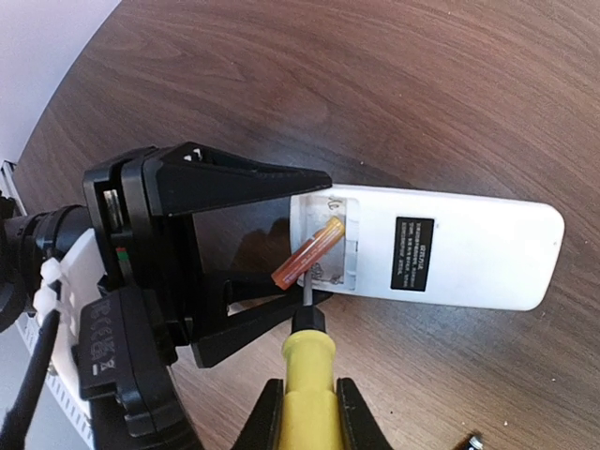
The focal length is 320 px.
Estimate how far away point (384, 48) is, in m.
0.221
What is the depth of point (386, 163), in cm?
20.4
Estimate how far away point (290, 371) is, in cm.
9.1
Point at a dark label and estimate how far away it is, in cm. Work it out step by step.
Pixel: (413, 232)
Edges: (394, 252), (430, 255)
Apparent size = sqrt((430 - 394)^2 + (255 - 252)^2) = 36 px
Actual size ≈ 1.6 cm
Distance = focal length * actual size / apparent size = 320 * 1.6 / 36 = 14.2 cm
